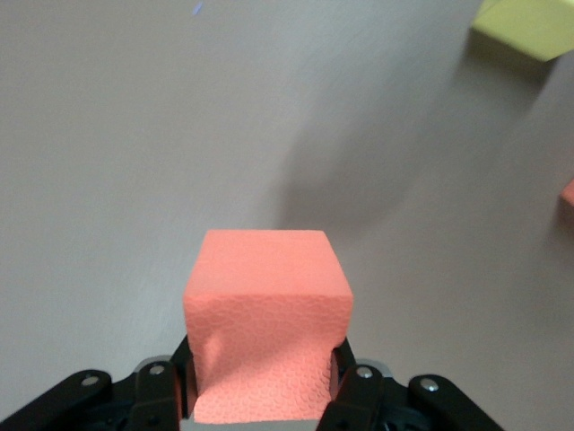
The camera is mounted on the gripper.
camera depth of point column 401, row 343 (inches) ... 11.1
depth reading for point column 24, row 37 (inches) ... 9.9
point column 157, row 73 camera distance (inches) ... 10.0
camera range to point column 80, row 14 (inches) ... 9.8
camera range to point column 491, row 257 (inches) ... 10.6
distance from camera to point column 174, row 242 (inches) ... 10.7
